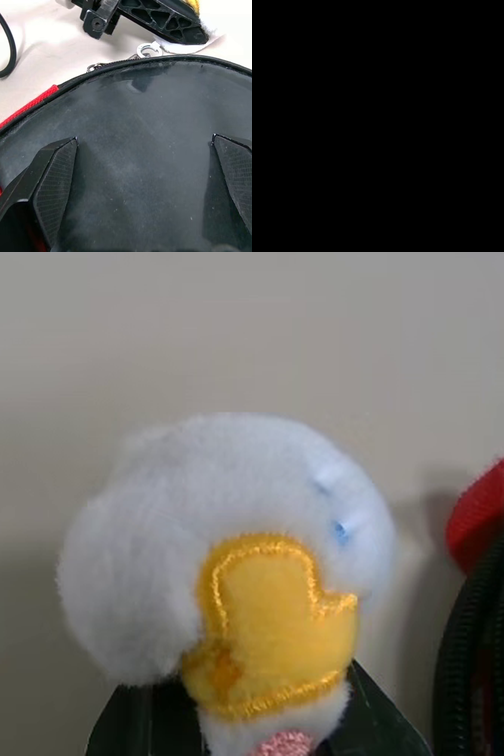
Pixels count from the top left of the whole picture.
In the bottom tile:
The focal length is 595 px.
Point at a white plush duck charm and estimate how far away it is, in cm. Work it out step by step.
Pixel: (225, 570)
Opposite edges: (60, 586), (346, 670)
Size in pixels = √((346 - 60)² + (670 - 586)²) = 298 px
True size ≈ 3.4 cm
Depth = focal length · true size / size in pixels = 595 · 3.4 / 298 = 6.8 cm
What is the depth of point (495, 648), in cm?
10.9
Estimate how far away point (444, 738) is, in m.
0.11
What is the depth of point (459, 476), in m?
0.15
